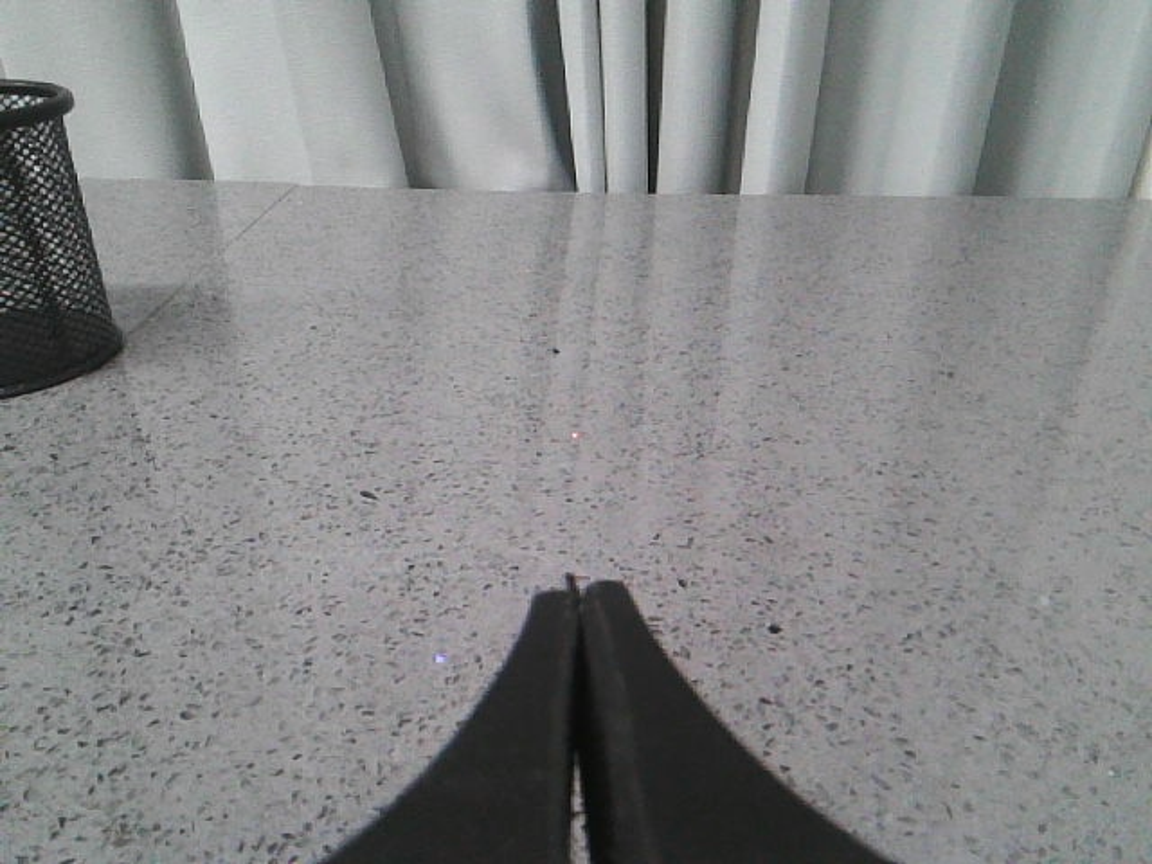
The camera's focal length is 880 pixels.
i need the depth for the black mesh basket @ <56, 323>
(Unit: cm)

Close to 32.8 cm.

